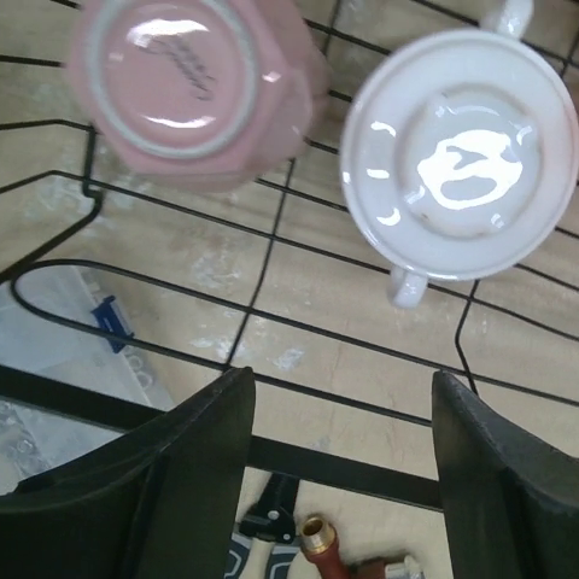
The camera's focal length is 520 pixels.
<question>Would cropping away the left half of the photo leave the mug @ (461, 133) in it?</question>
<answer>yes</answer>
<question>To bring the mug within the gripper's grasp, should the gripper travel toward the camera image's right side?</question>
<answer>yes</answer>
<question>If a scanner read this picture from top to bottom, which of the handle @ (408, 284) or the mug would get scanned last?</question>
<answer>the handle</answer>
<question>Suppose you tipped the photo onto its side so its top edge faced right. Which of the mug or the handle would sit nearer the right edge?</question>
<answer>the mug</answer>
